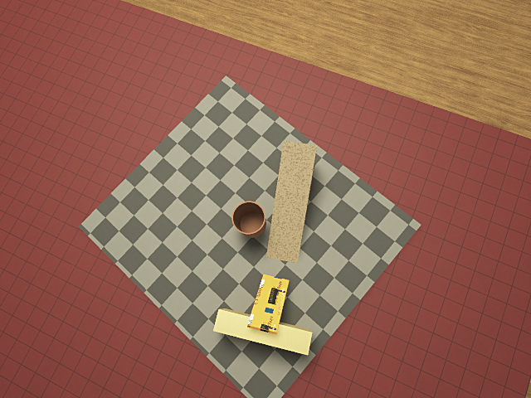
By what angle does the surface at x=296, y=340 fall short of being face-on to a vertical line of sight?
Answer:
0 deg.
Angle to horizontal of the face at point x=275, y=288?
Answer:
39 deg.
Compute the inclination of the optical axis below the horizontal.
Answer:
74 deg.
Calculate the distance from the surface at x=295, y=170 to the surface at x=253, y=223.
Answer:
11.6 cm.
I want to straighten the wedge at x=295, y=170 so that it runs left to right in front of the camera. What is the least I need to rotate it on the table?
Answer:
79 deg.
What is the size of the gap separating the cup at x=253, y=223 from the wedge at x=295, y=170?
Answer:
0.9 cm.
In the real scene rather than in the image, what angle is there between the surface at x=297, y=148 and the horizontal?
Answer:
25 deg.
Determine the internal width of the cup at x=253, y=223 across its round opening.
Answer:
4.8 cm.
